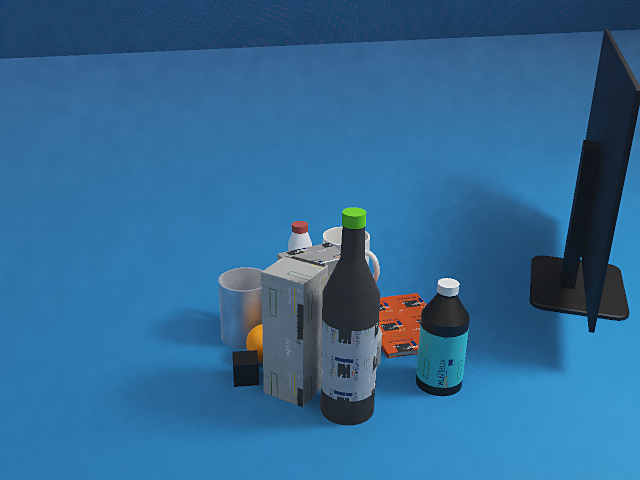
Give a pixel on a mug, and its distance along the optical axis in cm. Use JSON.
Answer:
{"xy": [239, 304], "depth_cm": 112.1}

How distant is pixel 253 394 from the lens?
3.428 feet

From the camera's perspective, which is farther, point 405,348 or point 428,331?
point 405,348

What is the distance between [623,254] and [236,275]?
83.6cm

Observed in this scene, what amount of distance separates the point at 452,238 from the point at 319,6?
8.549 ft

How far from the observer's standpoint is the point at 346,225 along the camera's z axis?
0.890 m

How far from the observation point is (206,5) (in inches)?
142.93

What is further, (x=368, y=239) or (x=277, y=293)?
(x=368, y=239)

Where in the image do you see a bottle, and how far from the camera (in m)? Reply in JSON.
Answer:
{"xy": [350, 329], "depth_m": 0.921}

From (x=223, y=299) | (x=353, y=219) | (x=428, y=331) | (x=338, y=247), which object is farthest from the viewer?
(x=338, y=247)

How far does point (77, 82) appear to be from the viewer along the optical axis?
294.9 cm

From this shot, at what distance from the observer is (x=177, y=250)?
1.489m

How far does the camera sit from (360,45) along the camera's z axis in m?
3.895

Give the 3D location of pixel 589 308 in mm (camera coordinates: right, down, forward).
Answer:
(414, 105, 1100)

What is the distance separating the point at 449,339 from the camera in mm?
1007

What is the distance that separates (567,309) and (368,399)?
47.9 cm

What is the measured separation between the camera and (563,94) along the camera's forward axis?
2869 mm

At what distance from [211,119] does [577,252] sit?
1.480 metres

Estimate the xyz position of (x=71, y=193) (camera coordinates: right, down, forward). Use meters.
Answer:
(-0.618, -0.116, 1.782)
